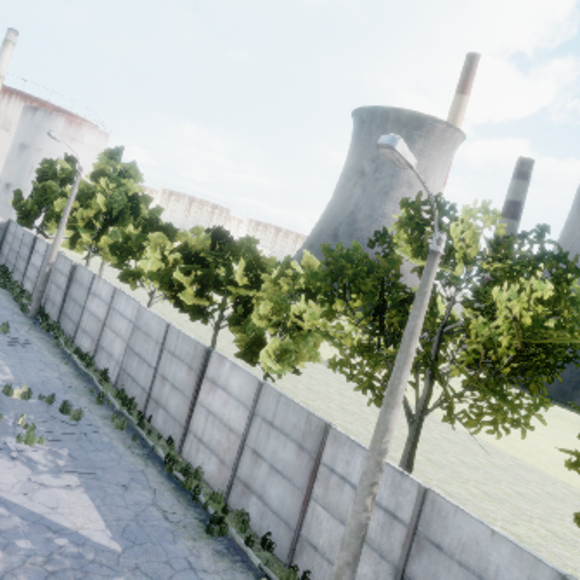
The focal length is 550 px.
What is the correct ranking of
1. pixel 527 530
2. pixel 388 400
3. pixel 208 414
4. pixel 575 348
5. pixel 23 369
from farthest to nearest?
pixel 527 530, pixel 23 369, pixel 208 414, pixel 575 348, pixel 388 400

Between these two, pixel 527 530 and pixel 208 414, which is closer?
pixel 208 414

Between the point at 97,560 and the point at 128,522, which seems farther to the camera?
the point at 128,522

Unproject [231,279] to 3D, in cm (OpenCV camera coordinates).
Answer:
(-313, -64, 2844)

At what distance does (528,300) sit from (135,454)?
1270 centimetres

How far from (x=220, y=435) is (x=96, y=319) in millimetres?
11590

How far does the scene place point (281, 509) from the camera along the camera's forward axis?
52.4 ft

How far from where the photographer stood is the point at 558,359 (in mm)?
14202

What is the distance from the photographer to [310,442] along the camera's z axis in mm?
15621

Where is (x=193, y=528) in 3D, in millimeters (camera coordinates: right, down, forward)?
(-2669, 6124, 15530)

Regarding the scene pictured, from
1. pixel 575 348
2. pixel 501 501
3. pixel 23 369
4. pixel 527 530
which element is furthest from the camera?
pixel 501 501

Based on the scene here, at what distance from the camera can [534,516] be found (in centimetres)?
2764

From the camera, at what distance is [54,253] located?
98.3ft

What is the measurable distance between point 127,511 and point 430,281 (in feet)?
31.9

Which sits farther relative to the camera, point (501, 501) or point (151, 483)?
point (501, 501)

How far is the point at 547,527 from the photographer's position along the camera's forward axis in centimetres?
2689

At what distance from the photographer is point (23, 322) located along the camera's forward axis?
93.9 feet

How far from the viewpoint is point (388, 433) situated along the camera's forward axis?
12378mm

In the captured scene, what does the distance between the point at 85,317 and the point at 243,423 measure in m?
13.7

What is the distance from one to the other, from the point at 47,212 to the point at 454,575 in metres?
40.4

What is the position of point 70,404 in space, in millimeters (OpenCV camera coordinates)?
(-8169, 4122, 20426)

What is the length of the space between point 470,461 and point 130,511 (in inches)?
906

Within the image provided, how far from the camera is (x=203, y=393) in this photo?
1937 cm
